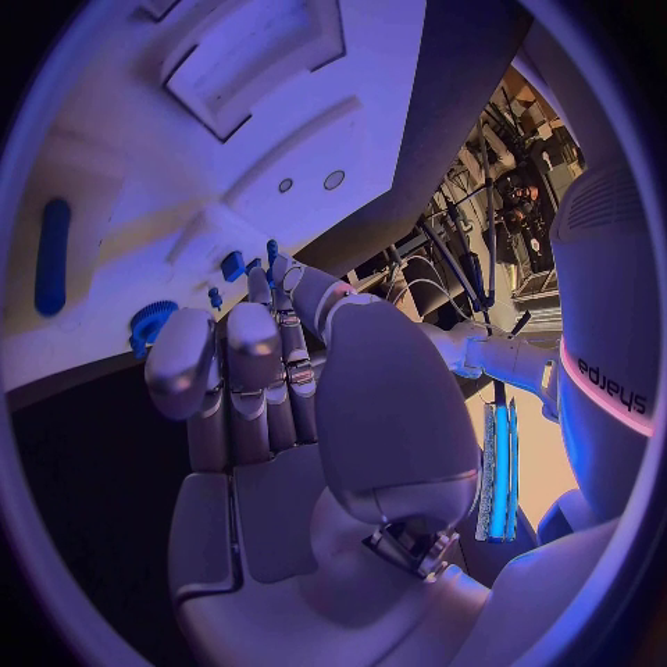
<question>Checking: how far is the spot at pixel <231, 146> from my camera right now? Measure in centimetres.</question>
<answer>8.1cm</answer>
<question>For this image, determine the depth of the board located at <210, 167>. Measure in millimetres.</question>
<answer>84mm</answer>
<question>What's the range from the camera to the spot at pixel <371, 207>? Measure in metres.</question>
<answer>0.278m</answer>
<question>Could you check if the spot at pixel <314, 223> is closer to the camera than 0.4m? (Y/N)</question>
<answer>Y</answer>
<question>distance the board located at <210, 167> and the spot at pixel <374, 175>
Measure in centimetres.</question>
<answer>17.9cm</answer>
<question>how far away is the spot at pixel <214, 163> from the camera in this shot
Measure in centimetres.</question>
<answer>8.3cm</answer>
